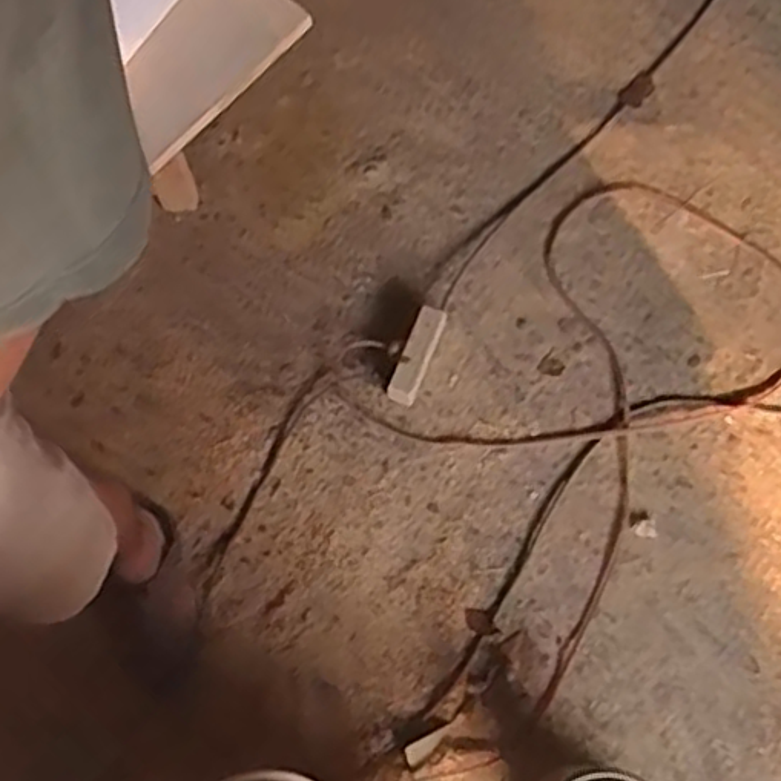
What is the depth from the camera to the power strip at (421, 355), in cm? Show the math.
Edge pixels: (435, 307), (396, 403)
Actual span parallel to the image plane ≈ 16.2 cm
Apparent span = √((435 − 396)² + (403 − 307)²) = 104 px
Focal length ≈ 930 px
Distance = focal length × actual span ÷ apparent span = 930 × 16.2 ÷ 104 = 144.9 cm
